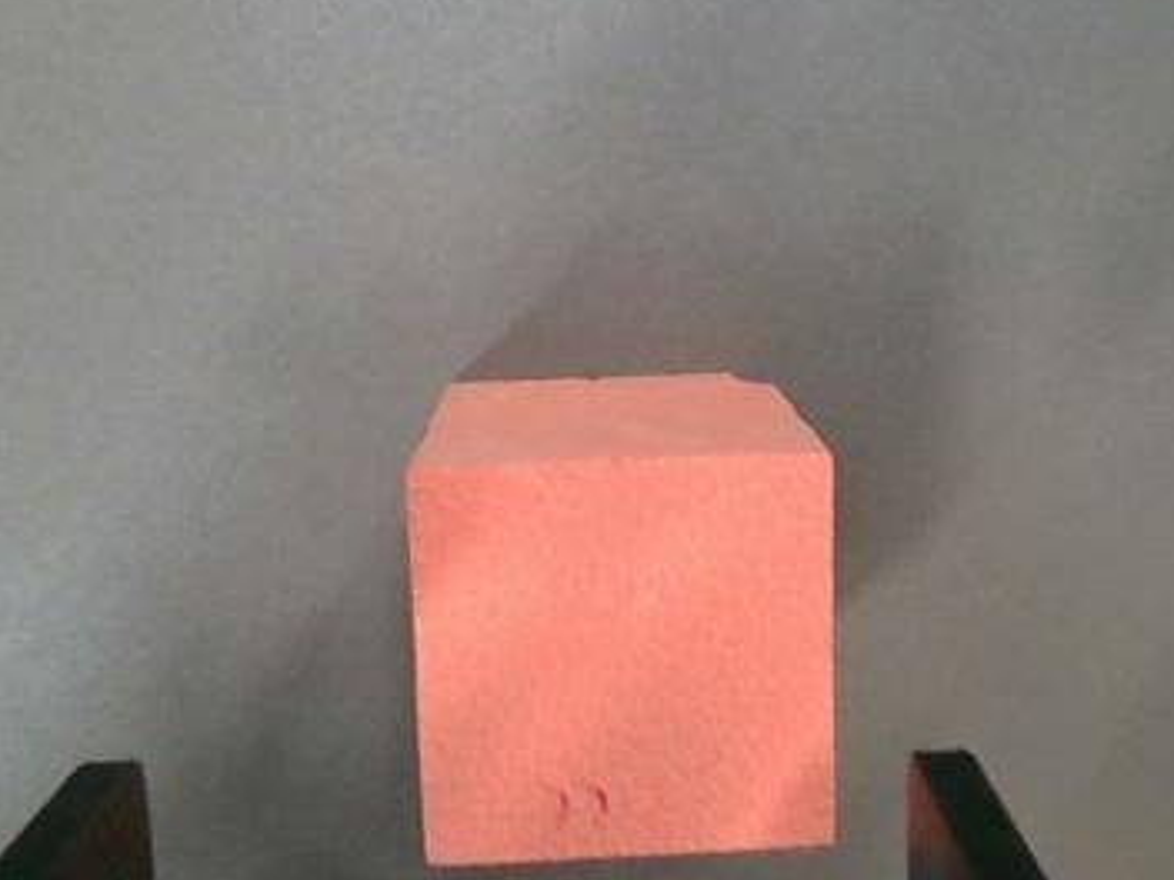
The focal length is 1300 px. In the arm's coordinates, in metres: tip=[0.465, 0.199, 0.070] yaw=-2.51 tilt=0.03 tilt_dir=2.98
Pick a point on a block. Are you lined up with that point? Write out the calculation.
Block: at (622, 538)
Where the gripper would land: (537, 700)
Offset right in the picture ≈ 0.013 m
Offset up in the picture ≈ 0.024 m
Picture right, in the arm's axes = (cos(yaw), sin(yaw)) = (cos(-2.51), sin(-2.51)) = (-0.807, -0.590)
Picture up, in the arm's axes = (-sin(yaw), cos(yaw)) = (0.590, -0.807)
Move = offset right · picture right + offset up · picture up = 0.013 · (-0.807, -0.590) + 0.024 · (0.590, -0.807) = (0.004, -0.027) m
New position = tip + move = (0.465, 0.199) + (0.004, -0.027) = (0.469, 0.172) m
Distance to move = √(0.004² + (-0.027)²) = 0.027 m
Lined up (within 0.02 m)? 0.027 ≥ 0.02, so no
